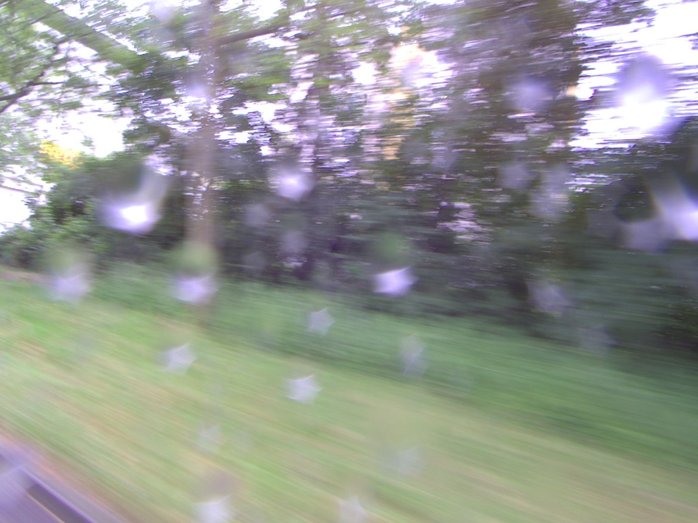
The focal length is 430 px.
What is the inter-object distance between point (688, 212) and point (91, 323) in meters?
11.4

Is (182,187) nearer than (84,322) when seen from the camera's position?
No

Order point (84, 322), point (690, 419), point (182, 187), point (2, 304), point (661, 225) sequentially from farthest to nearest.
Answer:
1. point (182, 187)
2. point (661, 225)
3. point (2, 304)
4. point (84, 322)
5. point (690, 419)

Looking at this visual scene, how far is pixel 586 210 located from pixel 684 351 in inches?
142

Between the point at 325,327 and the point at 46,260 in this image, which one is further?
the point at 46,260

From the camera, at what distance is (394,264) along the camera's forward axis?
9704 millimetres

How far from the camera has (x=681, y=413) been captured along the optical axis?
5.14 m

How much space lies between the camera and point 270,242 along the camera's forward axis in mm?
14385

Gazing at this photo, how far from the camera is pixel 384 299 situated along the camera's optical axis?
358 inches

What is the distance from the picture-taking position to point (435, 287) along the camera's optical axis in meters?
10.4

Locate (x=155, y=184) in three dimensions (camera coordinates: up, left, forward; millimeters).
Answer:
(2269, 5938, 12948)

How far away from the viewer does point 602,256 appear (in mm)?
7636

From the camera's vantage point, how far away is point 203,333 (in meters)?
6.90

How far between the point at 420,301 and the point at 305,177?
815 cm

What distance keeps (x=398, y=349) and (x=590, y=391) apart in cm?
222

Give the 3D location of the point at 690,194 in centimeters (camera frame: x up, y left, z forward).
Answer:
(116, -620, 820)

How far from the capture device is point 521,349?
6895 millimetres

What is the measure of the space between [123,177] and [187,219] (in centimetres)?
321

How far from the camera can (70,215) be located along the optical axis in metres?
19.3

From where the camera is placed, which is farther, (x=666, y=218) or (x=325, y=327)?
(x=666, y=218)

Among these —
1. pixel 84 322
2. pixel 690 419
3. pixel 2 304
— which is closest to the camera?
pixel 690 419

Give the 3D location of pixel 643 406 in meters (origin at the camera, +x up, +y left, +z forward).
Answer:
(-1.61, -3.38, 5.10)

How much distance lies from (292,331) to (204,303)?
1691 mm
